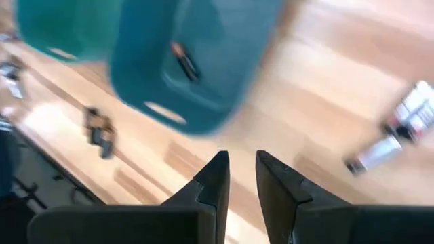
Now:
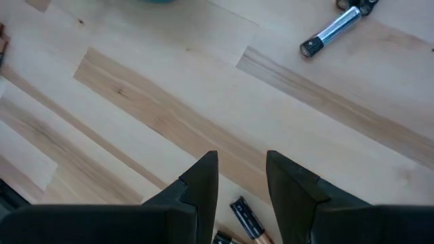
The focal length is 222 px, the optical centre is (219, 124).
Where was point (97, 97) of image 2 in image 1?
[182, 178]
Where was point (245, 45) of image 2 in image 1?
[296, 151]
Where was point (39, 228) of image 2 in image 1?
on the gripper
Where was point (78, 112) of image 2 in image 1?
[170, 187]
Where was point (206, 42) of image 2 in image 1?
[263, 147]
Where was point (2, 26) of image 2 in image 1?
[108, 118]
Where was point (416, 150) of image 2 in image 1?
out of view
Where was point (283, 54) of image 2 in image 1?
[330, 164]
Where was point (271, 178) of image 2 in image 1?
on the gripper
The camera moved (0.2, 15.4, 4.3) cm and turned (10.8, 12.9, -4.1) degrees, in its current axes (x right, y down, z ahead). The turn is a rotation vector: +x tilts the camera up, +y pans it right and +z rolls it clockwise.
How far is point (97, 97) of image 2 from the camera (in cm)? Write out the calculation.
Same point in image 1: (182, 178)
Lens distortion: small
Without the rotation = (182, 178) rotated by (-10.8, -12.9, 4.1) degrees = (117, 226)
Shift in y = 226 − 97 = 129 px
Pixels from centre = 226 − 124 = 102 px
Depth = (focal length × move down − pixels from centre × move ahead) ÷ shift = (222 × 15.4 − 102 × 4.3) ÷ 129 = (3418.8 − 438.6) ÷ 129 = 2980.2 ÷ 129 = 23.1 cm
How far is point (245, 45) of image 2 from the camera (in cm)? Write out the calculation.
Same point in image 1: (296, 151)
Lens distortion: small
Without the rotation = (296, 151) rotated by (-10.8, -12.9, 4.1) degrees = (242, 196)
Shift in y = 196 − 45 = 151 px
Pixels from centre = 196 − 124 = 72 px
Depth = (focal length × move down − pixels from centre × move ahead) ÷ shift = (222 × 15.4 − 72 × 4.3) ÷ 151 = (3418.8 − 309.6) ÷ 151 = 3109.2 ÷ 151 = 20.6 cm
